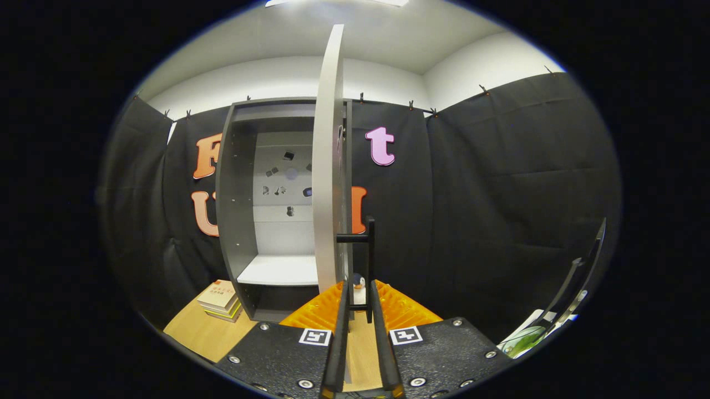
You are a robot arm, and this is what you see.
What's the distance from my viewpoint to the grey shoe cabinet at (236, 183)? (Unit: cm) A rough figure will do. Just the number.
47

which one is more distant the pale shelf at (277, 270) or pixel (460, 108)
pixel (460, 108)

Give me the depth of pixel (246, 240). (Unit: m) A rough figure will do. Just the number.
0.54

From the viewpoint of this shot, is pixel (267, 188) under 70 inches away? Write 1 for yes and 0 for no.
1

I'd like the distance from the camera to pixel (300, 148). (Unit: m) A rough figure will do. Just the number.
0.71

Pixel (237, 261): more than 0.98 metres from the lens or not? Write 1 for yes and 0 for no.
0

